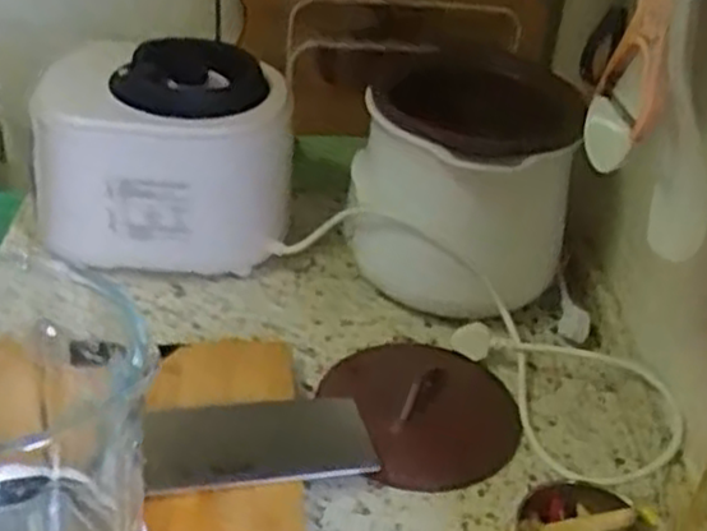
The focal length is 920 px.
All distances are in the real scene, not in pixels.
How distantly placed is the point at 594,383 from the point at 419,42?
0.416 m

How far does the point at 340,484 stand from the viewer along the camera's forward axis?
2.272 ft

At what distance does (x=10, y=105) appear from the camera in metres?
1.143

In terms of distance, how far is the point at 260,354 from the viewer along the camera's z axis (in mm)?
784

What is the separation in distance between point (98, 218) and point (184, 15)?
0.305 meters

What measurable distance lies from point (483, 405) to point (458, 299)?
0.343 feet

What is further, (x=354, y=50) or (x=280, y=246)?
(x=354, y=50)

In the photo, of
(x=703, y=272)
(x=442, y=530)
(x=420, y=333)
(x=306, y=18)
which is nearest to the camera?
(x=442, y=530)

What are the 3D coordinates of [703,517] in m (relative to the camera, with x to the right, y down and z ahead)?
(0.173, 0.125, 0.446)

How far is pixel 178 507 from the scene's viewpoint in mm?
644

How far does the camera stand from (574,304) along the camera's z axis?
870mm

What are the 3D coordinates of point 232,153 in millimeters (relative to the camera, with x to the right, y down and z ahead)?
(-107, -100, 831)

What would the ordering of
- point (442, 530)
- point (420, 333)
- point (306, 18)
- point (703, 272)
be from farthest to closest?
point (306, 18), point (420, 333), point (703, 272), point (442, 530)

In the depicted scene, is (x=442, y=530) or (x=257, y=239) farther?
(x=257, y=239)

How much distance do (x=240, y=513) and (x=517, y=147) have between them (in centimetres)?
36.7

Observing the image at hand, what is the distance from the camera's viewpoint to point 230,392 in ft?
2.418

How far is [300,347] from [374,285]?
0.108 meters

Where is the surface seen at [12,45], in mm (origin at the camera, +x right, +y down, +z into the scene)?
(-403, -260, 1115)

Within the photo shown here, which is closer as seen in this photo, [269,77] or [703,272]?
[703,272]

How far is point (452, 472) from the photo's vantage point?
706 millimetres

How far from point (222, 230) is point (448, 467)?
0.311m

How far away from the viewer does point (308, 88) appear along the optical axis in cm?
115.7

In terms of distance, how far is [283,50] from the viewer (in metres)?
1.030
